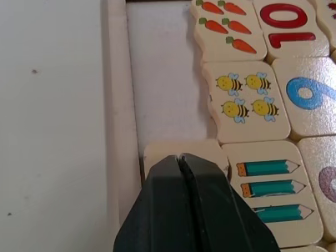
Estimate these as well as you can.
### Estimate the distance between the camera and pixel (311, 144).
Depth: 4.6 inches.

### Is the distance from the camera to pixel (195, 204) smaller than the distance from the camera to pixel (188, 120)?
Yes

### Distance from camera: which is greater, pixel (35, 183) or pixel (93, 19)?
The farther one is pixel (93, 19).

